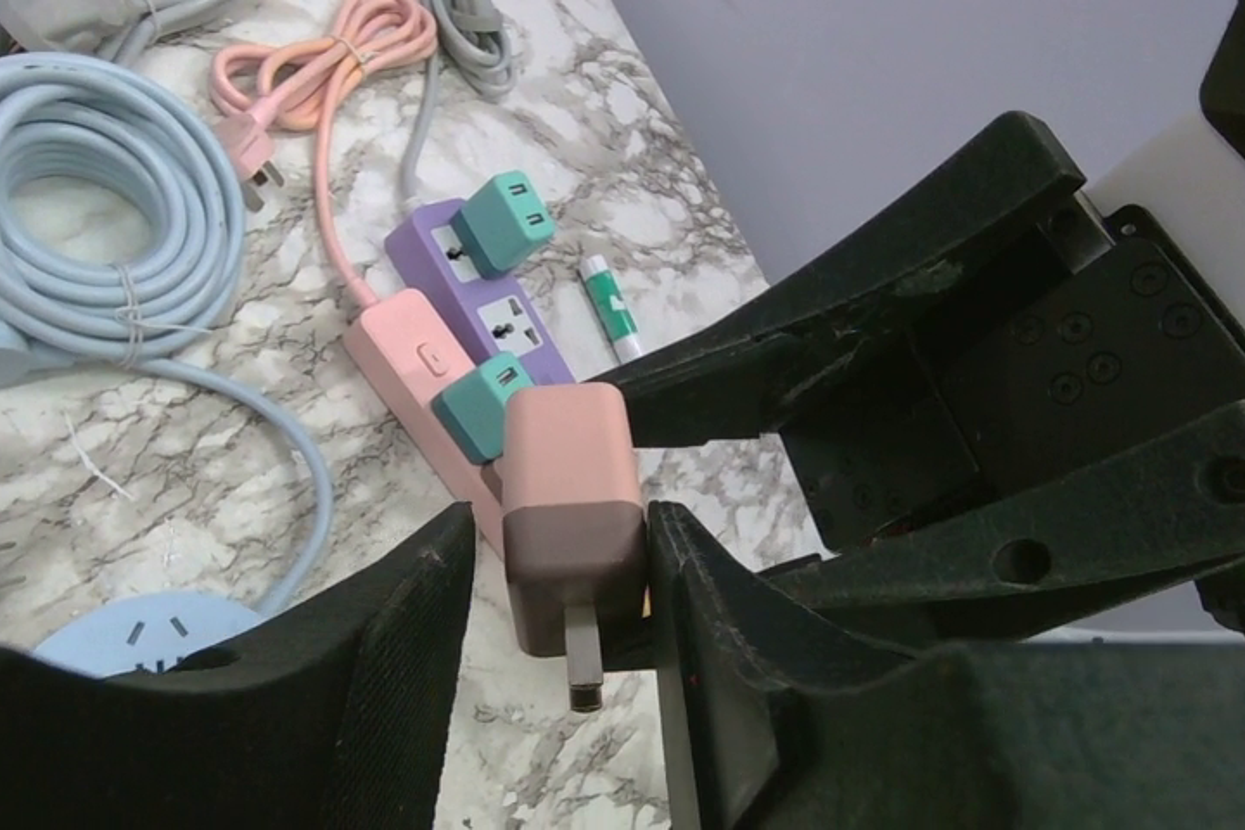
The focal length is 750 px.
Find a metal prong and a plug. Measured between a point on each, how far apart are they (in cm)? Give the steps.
Metal prong: at (581, 626), depth ≈ 13.8 cm
Plug: at (566, 466), depth ≈ 14.3 cm
Difference in the image plane ≈ 2.9 cm
Depth difference = 14.3 - 13.8 = 0.5 cm
Distance = sqrt(difference in the image plane^2 + depth difference^2) = sqrt(2.9^2 + 0.5^2) = 2.9 cm
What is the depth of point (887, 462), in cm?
18.4
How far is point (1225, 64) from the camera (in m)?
0.134
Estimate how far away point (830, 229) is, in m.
0.702
